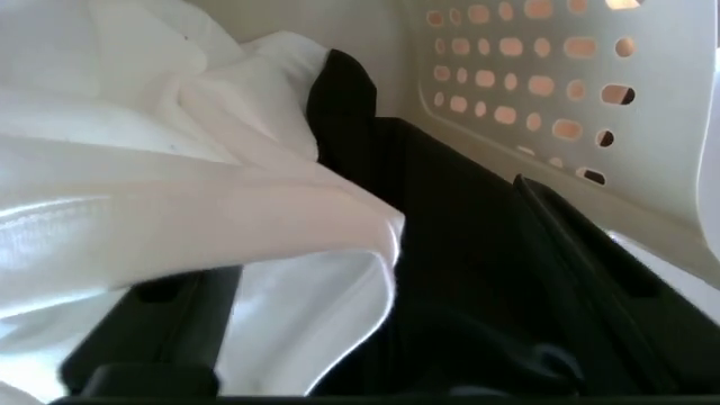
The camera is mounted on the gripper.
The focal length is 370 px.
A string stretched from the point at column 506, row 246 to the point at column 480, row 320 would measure 0.044m.
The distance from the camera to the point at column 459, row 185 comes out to 0.242m.
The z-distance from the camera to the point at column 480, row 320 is 0.179m.
